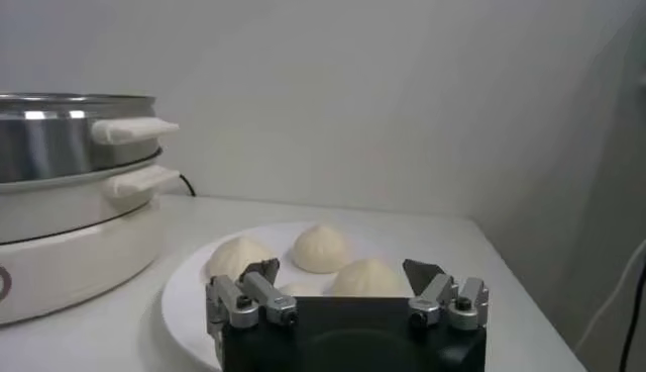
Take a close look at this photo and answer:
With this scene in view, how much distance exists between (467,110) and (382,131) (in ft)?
0.512

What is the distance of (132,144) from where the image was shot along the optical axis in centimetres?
36.2

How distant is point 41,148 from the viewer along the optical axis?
0.285 meters

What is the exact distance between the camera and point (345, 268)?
0.363 m

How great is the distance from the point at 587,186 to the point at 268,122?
0.608 meters

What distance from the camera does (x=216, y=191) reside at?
70.0 centimetres

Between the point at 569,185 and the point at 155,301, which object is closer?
the point at 155,301

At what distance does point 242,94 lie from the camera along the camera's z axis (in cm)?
64.7

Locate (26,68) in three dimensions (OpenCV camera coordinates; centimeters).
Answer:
(-62.4, -24.7, 68.3)

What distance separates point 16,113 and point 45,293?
0.553 ft

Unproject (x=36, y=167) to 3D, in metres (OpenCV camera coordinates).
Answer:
(-0.252, -0.017, 0.285)

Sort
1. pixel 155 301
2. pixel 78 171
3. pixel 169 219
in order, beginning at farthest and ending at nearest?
pixel 169 219 > pixel 155 301 > pixel 78 171

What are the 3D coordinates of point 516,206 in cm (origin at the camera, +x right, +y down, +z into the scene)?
(36.2, 3.7, 62.7)

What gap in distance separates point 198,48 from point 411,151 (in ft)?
1.486

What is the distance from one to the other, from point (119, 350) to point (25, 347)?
81mm

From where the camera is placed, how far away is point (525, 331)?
1.139ft

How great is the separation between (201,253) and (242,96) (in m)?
0.354

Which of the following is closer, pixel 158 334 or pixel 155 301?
pixel 158 334

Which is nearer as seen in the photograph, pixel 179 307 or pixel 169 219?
pixel 179 307

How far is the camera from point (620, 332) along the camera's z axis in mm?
617

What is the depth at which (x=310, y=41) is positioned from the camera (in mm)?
605

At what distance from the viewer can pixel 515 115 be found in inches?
22.86

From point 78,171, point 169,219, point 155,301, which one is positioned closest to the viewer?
point 78,171
